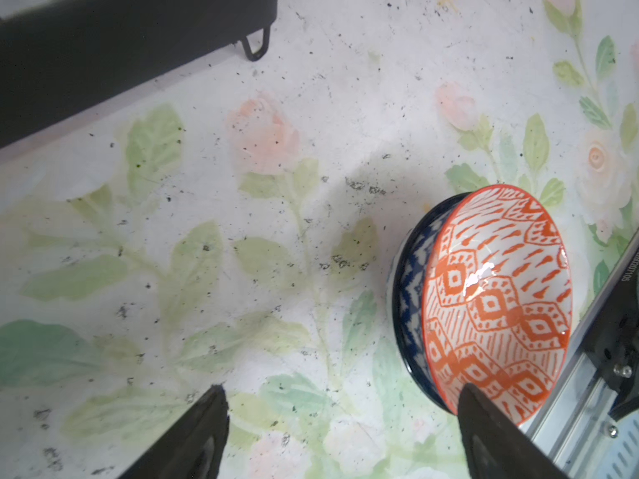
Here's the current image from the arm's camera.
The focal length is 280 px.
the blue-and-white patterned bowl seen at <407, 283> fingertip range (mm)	63
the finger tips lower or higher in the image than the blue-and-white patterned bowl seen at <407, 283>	lower
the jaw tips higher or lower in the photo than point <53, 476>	higher
